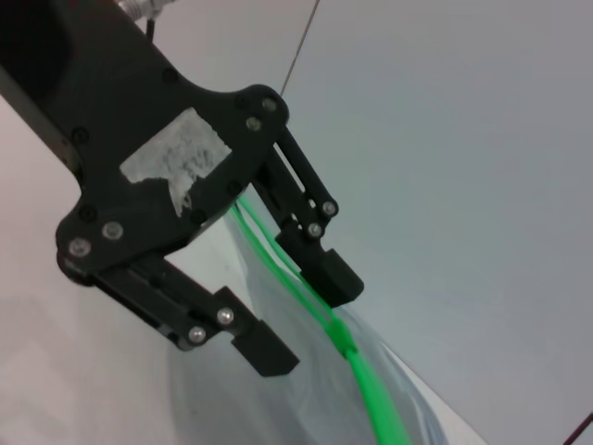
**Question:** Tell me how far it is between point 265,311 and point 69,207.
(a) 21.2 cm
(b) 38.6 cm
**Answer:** a

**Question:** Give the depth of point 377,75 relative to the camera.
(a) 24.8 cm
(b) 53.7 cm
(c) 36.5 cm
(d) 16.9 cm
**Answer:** b

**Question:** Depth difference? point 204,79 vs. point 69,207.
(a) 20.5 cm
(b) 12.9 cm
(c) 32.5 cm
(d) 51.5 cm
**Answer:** a

